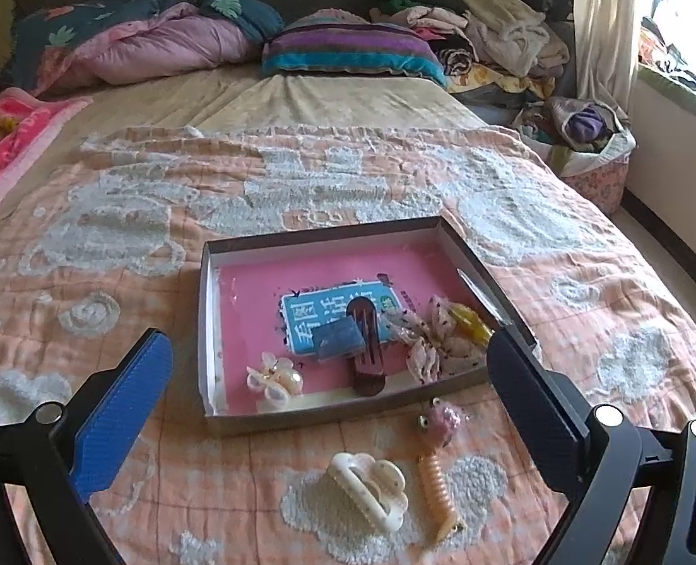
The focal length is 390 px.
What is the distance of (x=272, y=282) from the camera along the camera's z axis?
43.6 cm

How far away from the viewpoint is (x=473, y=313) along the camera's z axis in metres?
0.37

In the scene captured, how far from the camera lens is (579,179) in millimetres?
1335

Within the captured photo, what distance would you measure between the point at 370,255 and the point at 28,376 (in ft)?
1.39

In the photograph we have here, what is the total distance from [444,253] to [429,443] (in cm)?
26.4

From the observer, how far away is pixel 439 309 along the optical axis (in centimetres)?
37.7

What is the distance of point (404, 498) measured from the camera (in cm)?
25.8

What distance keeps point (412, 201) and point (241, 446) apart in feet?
1.42

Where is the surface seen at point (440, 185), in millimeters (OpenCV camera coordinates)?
(158, -163, 635)

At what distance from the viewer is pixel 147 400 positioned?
93mm

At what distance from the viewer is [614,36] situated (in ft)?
3.96

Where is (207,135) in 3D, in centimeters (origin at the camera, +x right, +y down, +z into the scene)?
(-28.2, -29.1, 70.4)

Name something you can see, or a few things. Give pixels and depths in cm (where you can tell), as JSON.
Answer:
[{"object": "dotted fabric bow", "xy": [431, 346], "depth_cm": 35.6}, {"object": "shallow box tray", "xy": [206, 330], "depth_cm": 35.3}, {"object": "dark red hair clip", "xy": [368, 352], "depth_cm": 35.8}, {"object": "quilt", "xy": [176, 34], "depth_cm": 100.3}, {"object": "blue card", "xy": [327, 314]}, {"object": "orange spiral tie", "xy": [436, 497]}]

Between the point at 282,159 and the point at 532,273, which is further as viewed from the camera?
the point at 282,159

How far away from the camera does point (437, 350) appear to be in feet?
1.17

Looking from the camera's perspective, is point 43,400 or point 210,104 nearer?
point 43,400

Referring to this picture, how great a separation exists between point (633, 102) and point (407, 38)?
118.3 centimetres

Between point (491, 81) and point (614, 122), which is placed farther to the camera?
point (491, 81)
